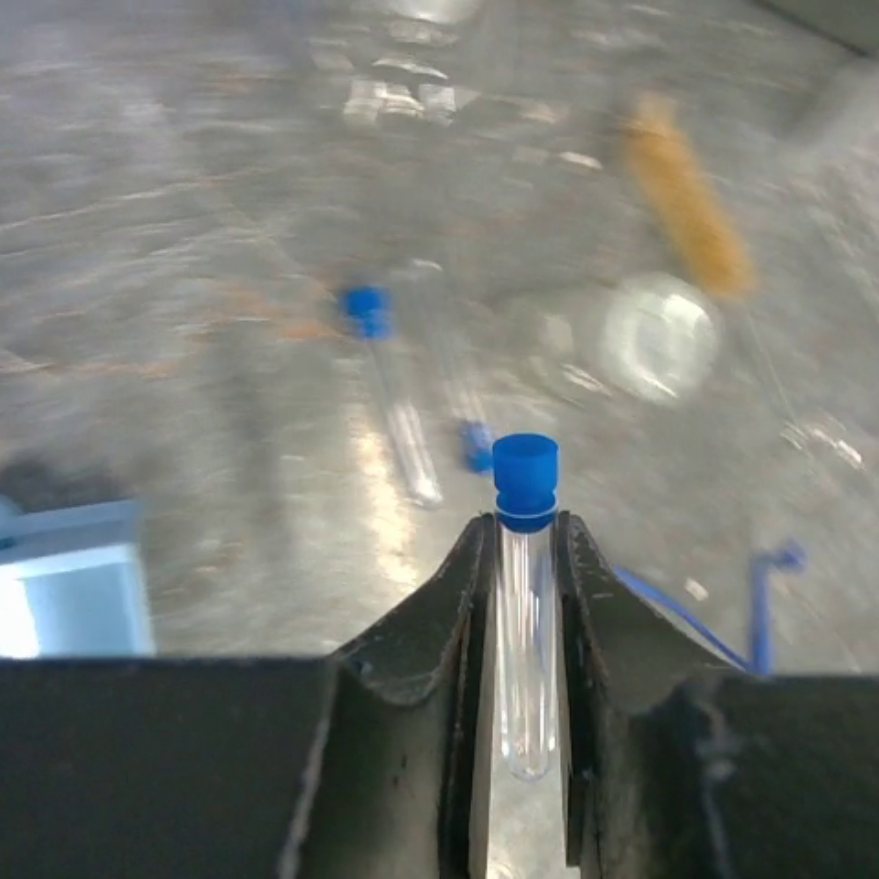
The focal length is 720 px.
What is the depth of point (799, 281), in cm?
36.0
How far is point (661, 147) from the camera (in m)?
0.29
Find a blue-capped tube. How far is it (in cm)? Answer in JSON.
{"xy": [365, 303], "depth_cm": 25.1}
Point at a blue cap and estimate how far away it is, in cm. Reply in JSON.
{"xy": [522, 456], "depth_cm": 13.1}
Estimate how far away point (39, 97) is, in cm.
21.0
